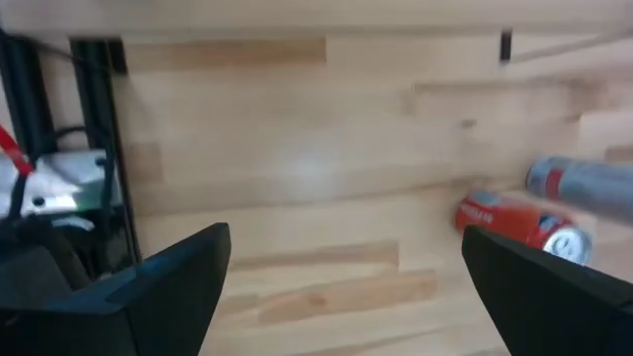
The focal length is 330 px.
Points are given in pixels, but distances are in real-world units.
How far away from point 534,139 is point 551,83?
0.222 feet

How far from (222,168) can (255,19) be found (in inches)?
7.31

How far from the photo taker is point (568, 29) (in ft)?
0.720

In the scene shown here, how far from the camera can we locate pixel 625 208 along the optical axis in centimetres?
29.5

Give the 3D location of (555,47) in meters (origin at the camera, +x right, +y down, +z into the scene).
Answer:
(0.277, -0.152, 0.379)

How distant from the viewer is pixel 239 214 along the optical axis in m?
0.349

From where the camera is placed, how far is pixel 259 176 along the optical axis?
0.346 m

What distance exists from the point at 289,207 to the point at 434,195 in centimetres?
17.0

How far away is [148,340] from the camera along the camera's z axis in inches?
2.50

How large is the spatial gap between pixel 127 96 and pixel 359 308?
338mm

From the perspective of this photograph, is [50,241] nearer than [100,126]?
Yes

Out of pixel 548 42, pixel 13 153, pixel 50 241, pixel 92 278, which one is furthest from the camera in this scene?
pixel 548 42

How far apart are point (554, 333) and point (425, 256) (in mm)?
342

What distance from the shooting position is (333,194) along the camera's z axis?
1.193 ft

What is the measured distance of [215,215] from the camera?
1.132 ft

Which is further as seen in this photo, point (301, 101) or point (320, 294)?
point (320, 294)

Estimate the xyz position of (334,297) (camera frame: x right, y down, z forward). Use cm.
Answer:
(2.2, 14.0, 38.6)

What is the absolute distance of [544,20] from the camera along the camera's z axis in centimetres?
21.0

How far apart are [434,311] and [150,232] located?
1.144 feet

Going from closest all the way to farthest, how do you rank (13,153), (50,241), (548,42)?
(50,241), (13,153), (548,42)

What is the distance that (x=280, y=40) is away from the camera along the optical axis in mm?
325

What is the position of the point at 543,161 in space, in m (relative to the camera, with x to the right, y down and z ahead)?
(0.273, -0.020, 0.391)

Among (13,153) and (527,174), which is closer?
(13,153)
